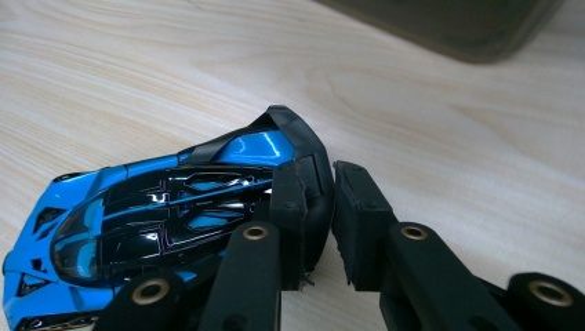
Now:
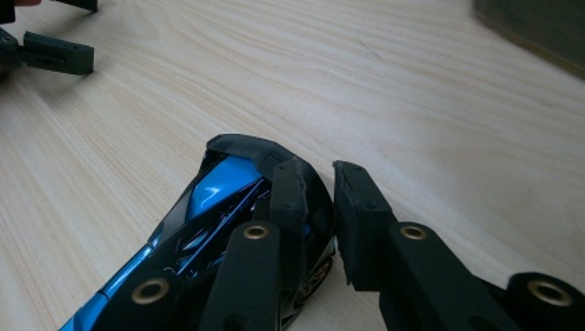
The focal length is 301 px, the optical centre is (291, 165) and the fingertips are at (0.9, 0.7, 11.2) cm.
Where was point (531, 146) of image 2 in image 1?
[292, 46]
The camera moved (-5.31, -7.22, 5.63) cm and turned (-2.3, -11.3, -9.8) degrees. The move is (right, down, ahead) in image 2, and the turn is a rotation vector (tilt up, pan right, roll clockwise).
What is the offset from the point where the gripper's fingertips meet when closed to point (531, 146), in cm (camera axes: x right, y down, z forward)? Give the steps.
Match in image 1: (292, 46)
Lens distortion: small
Corrected for the turn = (292, 46) rotated by (2.3, 11.3, 9.8) degrees = (375, 36)
Shift in x = 375 - 531 = -156 px
Pixels from centre = 375 - 291 = 84 px
Depth = (focal length · move right - pixels from centre · move ahead) / shift = (301 · (-5.31) - 84 · 5.63) / (-156) = (-1598.31 - 472.92) / (-156) = -2071.23 / (-156) = 13.3 cm
Right of the camera = (x - centre x) · depth / focal length = (531 - 291) · 13.3 / 301 = 10.6 cm
Down from the camera = (y - centre y) · depth / focal length = (146 - 165) · 13.3 / 301 = -0.8 cm
Offset = (right, down, depth) - fingertips = (10.6, -0.8, 13.3) - (0.9, 0.7, 11.2) = (9.7, -1.5, 2.1) cm
Between the fingers? no
